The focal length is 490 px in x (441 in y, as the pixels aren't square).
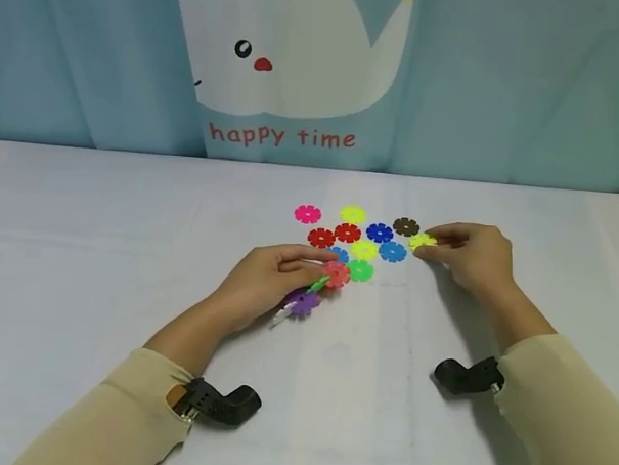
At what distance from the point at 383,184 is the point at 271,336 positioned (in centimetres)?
29.4

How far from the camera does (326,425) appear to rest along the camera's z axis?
0.417 m

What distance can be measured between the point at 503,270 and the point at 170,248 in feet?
1.136

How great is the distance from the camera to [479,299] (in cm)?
45.9

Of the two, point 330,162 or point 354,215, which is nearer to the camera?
point 354,215

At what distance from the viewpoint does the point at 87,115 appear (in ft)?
2.028

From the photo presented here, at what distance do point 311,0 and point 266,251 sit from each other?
27.3 centimetres

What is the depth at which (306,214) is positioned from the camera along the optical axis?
0.597 meters

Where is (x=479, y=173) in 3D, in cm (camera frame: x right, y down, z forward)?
(23.4, -8.9, 67.5)

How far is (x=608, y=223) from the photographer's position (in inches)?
25.29

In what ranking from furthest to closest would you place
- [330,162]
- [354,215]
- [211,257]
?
[330,162] → [354,215] → [211,257]

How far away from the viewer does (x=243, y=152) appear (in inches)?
25.80

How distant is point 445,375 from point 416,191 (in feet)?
0.992

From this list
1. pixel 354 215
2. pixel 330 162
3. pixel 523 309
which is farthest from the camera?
pixel 330 162

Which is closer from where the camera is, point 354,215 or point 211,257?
point 211,257

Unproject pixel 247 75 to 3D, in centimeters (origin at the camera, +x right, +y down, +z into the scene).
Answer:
(-6.8, -19.0, 55.0)

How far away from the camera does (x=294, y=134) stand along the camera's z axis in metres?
0.624

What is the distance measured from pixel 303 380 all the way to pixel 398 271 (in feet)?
0.587

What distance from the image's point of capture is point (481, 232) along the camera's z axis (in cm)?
52.2

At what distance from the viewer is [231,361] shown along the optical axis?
459 mm

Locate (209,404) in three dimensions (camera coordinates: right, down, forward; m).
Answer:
(-0.081, 0.155, 0.384)

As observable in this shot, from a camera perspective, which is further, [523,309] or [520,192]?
[520,192]

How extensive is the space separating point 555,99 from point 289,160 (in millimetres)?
330
